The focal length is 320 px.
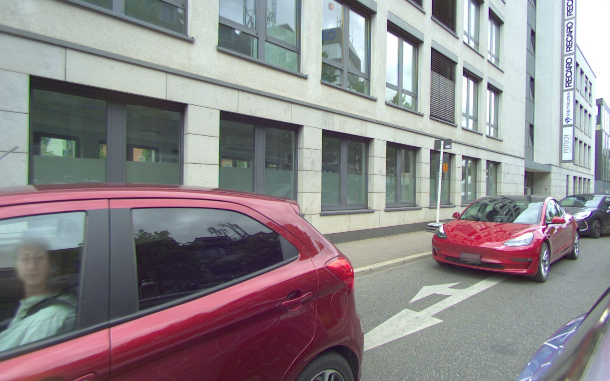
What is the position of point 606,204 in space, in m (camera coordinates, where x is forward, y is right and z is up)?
(10.72, 10.40, -0.58)

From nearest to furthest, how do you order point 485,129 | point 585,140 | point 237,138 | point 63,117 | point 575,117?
point 63,117 → point 237,138 → point 485,129 → point 575,117 → point 585,140

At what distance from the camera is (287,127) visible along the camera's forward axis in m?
7.19

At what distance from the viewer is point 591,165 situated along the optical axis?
33727 mm

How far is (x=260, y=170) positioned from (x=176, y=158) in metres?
1.77

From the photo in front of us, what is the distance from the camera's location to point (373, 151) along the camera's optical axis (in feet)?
29.8

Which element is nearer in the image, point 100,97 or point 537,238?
point 100,97

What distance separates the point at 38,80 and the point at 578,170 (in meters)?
38.1

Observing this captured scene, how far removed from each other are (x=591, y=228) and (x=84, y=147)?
1416cm

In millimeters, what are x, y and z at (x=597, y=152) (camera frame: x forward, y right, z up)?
(36158, 34011, 3783)

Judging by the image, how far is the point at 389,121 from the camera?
9.44 meters

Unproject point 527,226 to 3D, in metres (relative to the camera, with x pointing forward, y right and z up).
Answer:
(5.44, 3.92, -0.66)

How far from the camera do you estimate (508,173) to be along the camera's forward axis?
16479 mm

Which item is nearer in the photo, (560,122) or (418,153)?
(418,153)

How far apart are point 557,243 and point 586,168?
34.8 meters

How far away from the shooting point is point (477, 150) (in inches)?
547

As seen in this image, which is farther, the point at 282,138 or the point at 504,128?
the point at 504,128

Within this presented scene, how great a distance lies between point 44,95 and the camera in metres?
5.81

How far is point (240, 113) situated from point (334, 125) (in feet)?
8.49

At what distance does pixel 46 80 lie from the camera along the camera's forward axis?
4388 millimetres

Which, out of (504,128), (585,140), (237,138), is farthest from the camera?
(585,140)

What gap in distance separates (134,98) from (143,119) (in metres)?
3.02

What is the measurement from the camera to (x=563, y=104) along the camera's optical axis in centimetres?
2458
